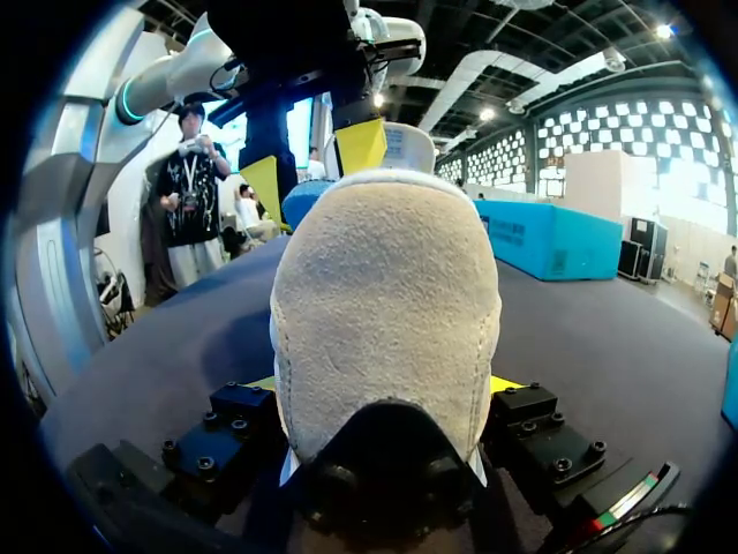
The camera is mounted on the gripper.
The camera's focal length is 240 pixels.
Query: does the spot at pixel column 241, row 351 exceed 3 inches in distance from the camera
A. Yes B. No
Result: A
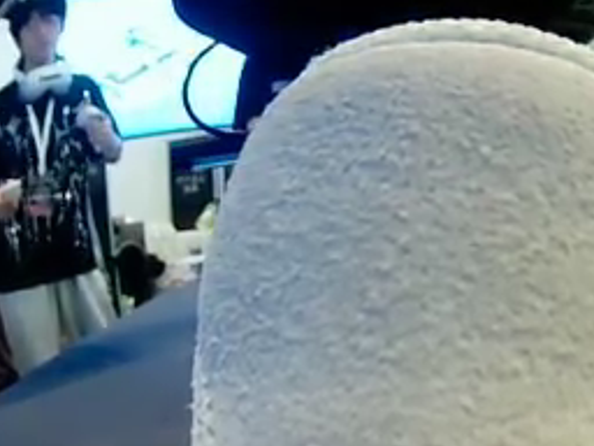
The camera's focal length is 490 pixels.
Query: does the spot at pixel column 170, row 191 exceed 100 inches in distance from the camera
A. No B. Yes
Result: B
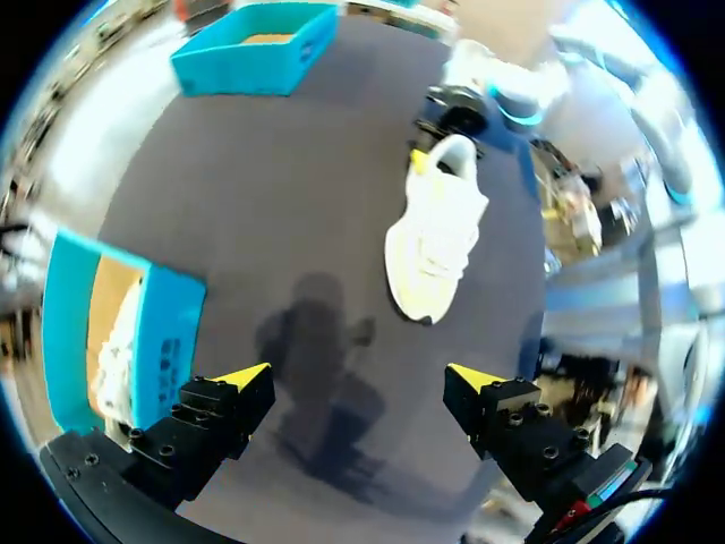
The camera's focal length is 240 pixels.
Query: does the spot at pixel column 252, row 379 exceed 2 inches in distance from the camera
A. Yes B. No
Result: A
